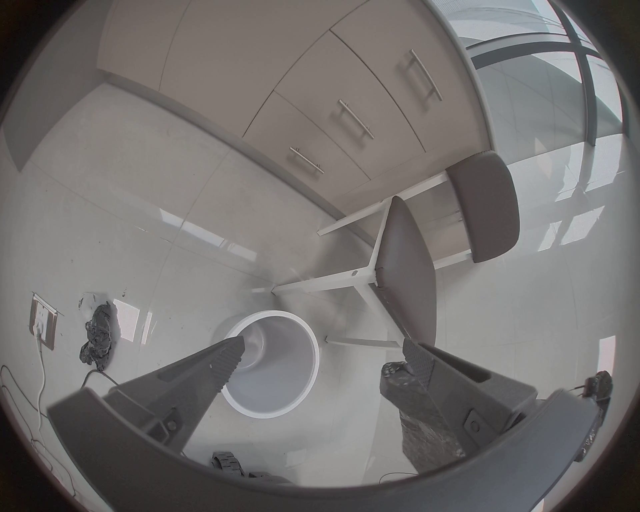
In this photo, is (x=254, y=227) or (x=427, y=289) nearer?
(x=427, y=289)

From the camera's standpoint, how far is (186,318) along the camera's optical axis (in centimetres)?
39.5

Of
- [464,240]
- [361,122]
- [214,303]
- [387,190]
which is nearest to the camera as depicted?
[361,122]

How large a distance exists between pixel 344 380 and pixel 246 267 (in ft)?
2.38

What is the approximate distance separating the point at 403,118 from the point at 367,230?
0.60 metres

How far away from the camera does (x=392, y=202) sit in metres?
0.48

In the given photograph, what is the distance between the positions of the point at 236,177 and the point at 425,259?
742 mm

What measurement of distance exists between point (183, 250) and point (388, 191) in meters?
0.76

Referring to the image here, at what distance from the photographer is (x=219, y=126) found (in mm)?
496

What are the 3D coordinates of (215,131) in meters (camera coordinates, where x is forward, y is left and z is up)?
(0.522, 0.415, 0.492)

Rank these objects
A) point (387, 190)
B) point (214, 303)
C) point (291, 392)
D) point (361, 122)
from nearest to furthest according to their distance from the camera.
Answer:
point (291, 392)
point (361, 122)
point (214, 303)
point (387, 190)

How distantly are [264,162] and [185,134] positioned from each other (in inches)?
13.58

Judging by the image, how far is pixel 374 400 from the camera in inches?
35.23

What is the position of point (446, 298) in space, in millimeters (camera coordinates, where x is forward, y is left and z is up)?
(895, -778, -263)

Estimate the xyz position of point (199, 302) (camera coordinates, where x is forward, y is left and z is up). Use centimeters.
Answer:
(43.2, 35.3, -13.7)

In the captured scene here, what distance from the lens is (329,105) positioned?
1.262 feet

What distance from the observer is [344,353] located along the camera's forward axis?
2.592ft

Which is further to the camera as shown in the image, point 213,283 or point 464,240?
point 464,240

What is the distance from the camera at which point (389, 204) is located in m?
0.50

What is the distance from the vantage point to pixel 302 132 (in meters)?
0.48

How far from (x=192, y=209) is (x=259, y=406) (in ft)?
1.89

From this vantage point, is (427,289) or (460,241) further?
(460,241)

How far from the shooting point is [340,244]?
93.9 cm
